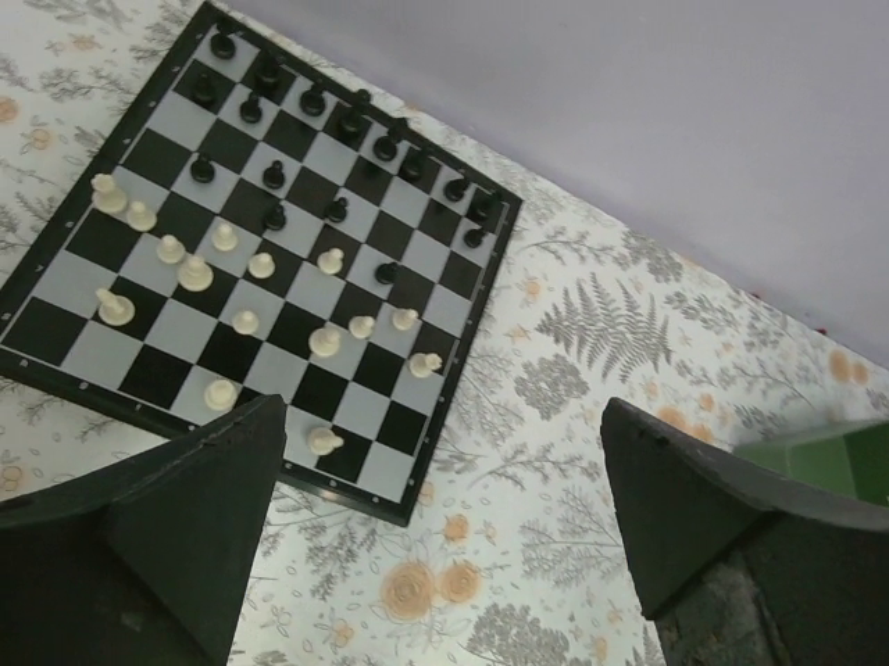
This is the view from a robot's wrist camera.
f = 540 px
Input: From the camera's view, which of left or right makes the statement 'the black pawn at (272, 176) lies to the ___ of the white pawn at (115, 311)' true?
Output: right
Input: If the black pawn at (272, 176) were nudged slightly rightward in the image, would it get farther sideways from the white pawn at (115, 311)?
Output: yes
